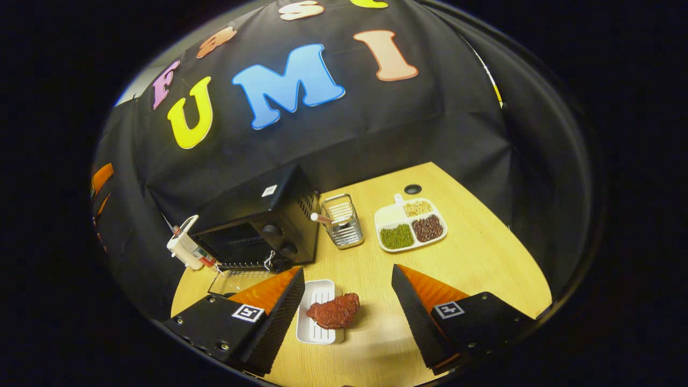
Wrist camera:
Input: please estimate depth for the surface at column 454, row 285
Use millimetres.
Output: 211 mm
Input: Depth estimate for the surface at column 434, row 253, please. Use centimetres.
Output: 28.5 cm
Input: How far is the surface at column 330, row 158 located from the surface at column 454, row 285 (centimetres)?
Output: 52.1 cm
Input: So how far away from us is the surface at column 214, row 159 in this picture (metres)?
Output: 0.506 m
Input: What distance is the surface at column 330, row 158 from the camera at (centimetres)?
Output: 55.3 cm
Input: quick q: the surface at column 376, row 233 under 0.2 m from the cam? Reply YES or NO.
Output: NO
